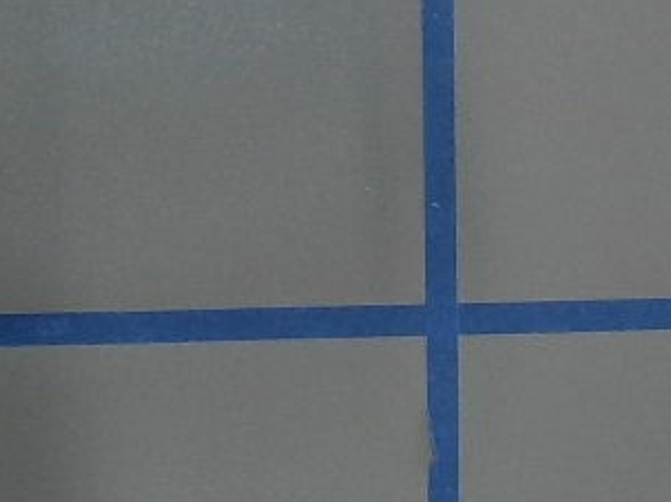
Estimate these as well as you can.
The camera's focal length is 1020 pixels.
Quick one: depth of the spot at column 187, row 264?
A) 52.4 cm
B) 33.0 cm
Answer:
B)
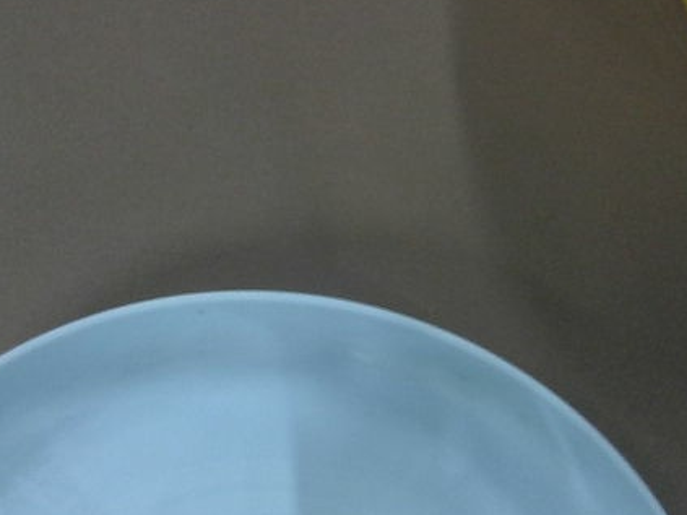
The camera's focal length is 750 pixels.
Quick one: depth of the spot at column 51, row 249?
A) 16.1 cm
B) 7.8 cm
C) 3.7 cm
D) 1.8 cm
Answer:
A)
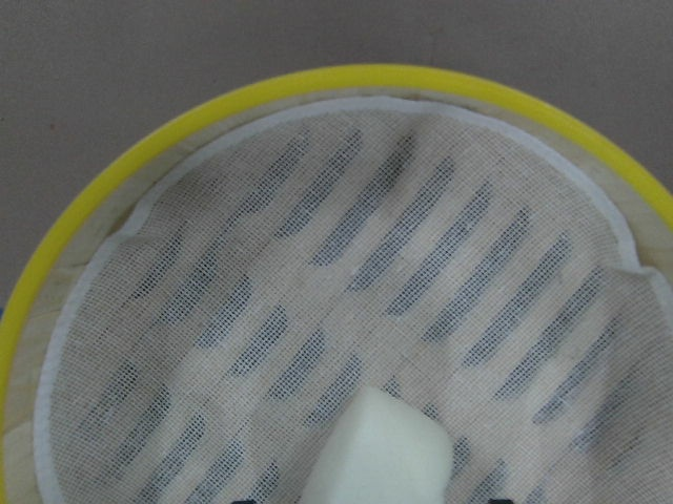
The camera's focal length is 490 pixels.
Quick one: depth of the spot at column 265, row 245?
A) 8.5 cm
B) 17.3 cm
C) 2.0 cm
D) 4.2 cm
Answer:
B)
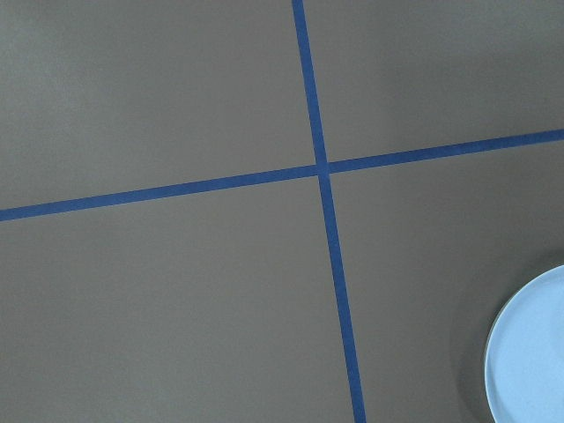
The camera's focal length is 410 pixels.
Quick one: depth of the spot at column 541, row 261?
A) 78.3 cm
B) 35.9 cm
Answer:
B)
